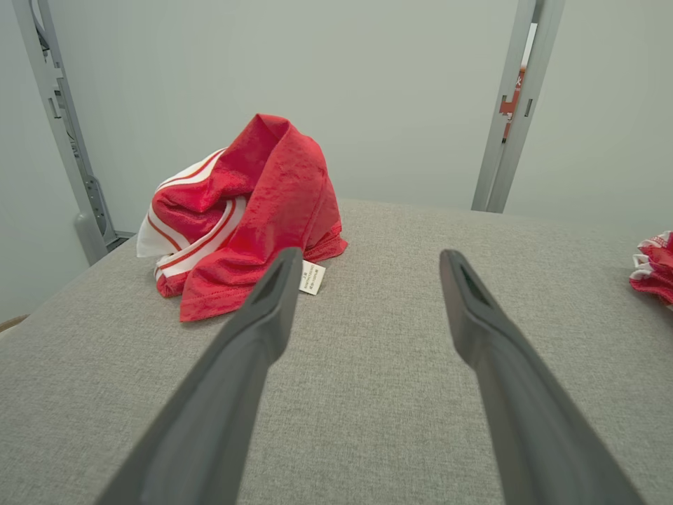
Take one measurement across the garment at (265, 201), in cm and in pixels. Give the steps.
True size ≈ 16.6 cm
Endpoints: (159, 258), (326, 169)
Size in the image = √((326 - 159)² + (258 - 169)²) = 189 px
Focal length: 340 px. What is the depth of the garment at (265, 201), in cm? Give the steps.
Depth = focal length · true size / size in the image = 340 · 16.6 / 189 = 29.9 cm
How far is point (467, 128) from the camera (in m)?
0.725
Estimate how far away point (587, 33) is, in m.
0.619
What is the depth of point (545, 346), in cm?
26.4
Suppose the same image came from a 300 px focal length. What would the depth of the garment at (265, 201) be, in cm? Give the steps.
Depth = focal length · true size / size in the image = 300 · 16.6 / 189 = 26.3 cm
